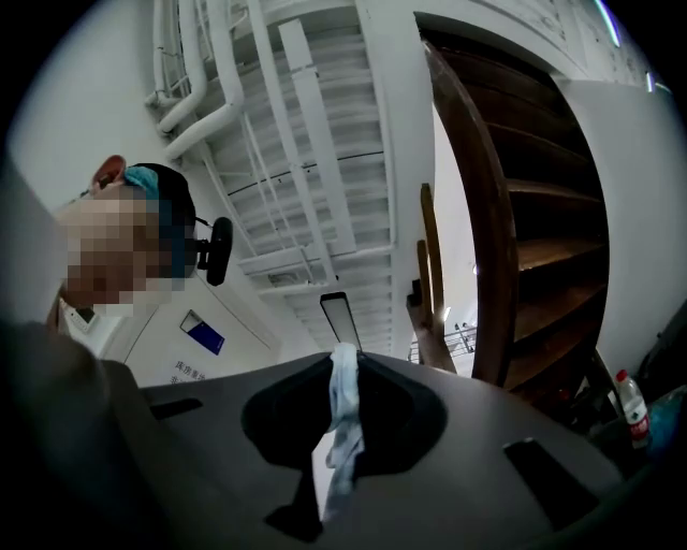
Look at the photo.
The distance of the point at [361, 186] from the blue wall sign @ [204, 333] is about 129.3 centimetres.
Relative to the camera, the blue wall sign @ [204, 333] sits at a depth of 68.2 centimetres.
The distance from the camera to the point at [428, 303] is 105.8 centimetres.
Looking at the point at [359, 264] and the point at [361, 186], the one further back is the point at [359, 264].
